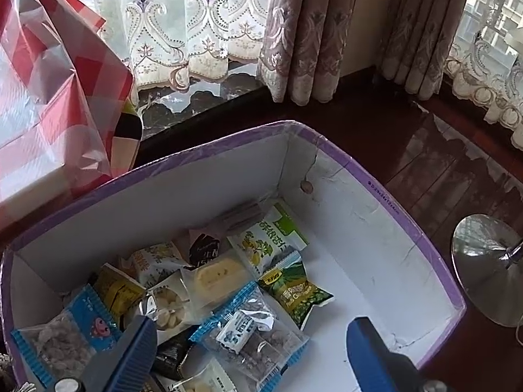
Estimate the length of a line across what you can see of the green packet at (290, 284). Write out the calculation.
Physical span ≈ 5.6 cm
Opposite edges: (274, 267), (312, 307)
Apparent span = √((312 - 274)² + (307 - 267)²) = 55 px
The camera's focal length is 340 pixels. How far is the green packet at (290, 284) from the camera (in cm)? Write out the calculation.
Distance from the camera = focal length × physical span / apparent span = 340 × 5.6 / 55 = 34.6 cm
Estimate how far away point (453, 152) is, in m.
1.351
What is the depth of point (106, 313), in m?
0.275
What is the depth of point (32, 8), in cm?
24.8
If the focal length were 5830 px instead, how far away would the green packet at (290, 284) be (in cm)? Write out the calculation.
Distance from the camera = focal length × physical span / apparent span = 5830 × 5.6 / 55 = 593.6 cm
